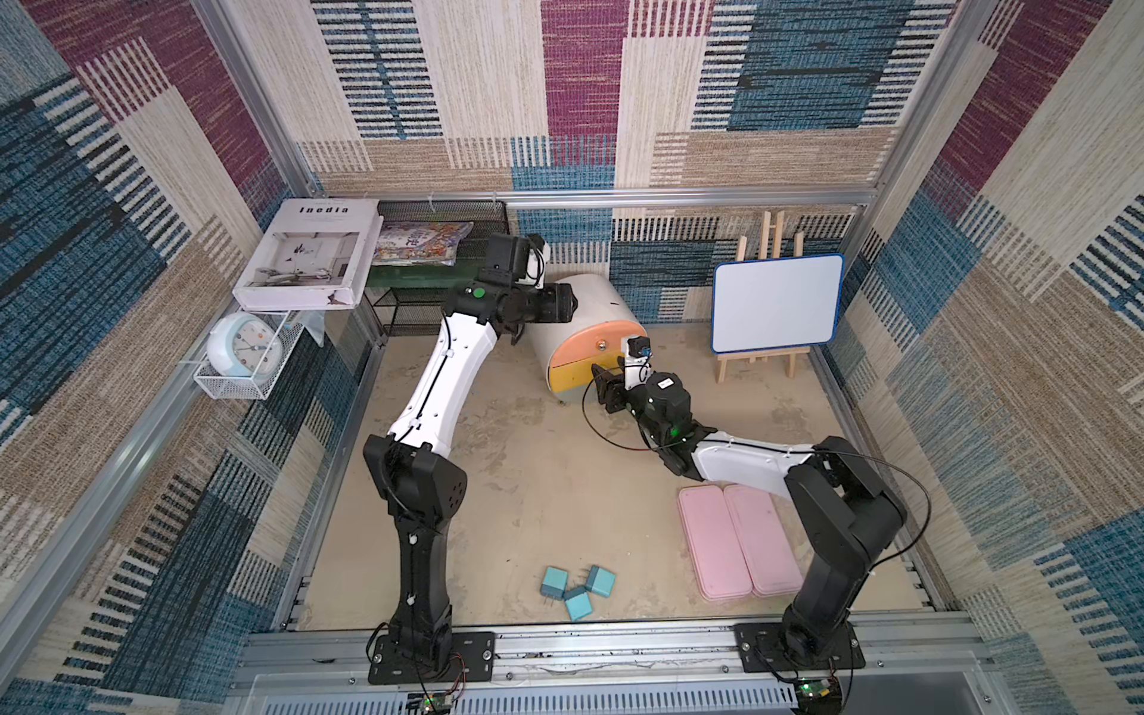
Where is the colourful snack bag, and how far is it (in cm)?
(399, 242), 85.7 cm
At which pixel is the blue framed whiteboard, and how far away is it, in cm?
(788, 300), 102.4 cm
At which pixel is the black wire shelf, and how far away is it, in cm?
(392, 310), 116.8 cm
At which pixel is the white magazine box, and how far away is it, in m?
(323, 248), 0.775 m
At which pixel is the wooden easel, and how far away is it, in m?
(778, 217), 0.971 m
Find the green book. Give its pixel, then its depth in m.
(479, 274), 0.649 m
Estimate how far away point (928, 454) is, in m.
0.864
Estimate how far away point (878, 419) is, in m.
1.006
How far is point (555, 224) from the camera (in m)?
1.036
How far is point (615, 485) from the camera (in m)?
0.946
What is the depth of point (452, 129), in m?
0.855
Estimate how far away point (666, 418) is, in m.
0.706
